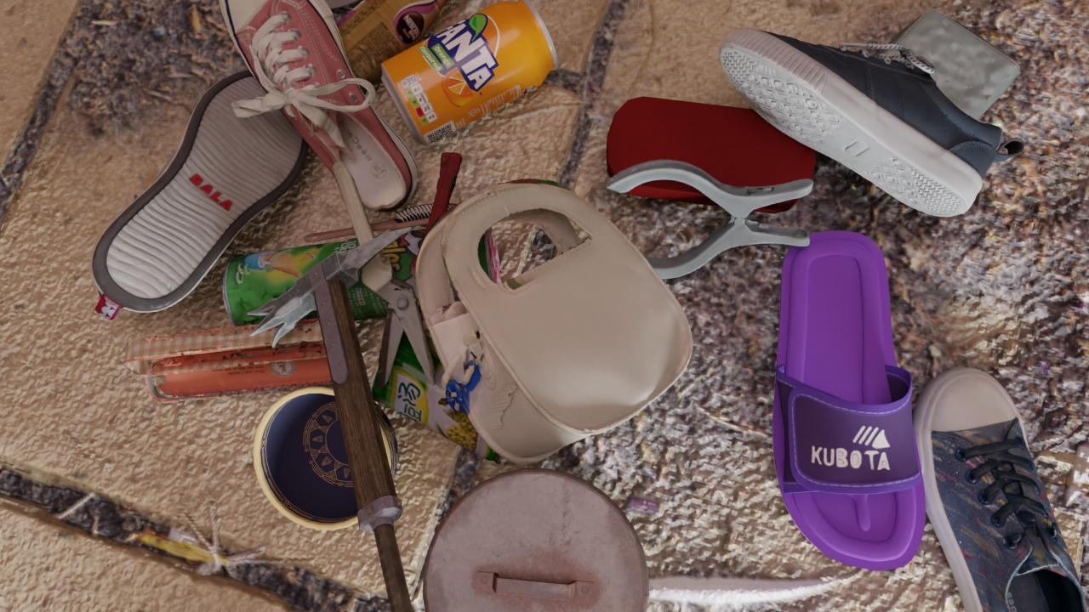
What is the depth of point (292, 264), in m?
0.62
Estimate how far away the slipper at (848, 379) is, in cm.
59.7
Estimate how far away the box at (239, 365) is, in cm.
65.2
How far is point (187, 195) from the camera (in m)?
0.63
